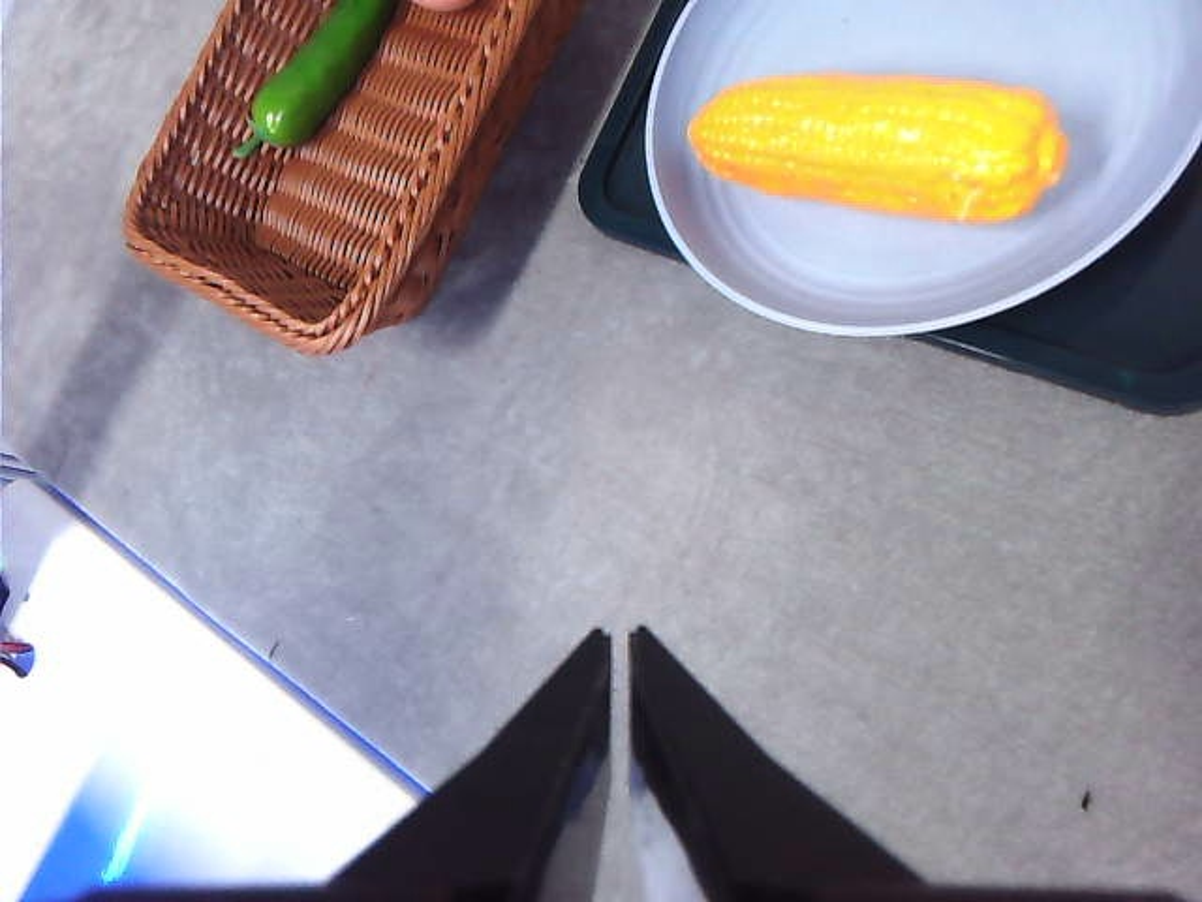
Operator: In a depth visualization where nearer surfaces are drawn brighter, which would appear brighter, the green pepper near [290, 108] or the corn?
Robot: the corn
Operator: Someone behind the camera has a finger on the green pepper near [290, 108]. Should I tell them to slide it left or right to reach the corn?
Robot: right
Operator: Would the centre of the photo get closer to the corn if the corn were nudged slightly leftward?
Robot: yes
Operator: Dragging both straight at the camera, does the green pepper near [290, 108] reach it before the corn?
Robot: no
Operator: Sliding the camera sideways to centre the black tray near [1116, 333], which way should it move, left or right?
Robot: right
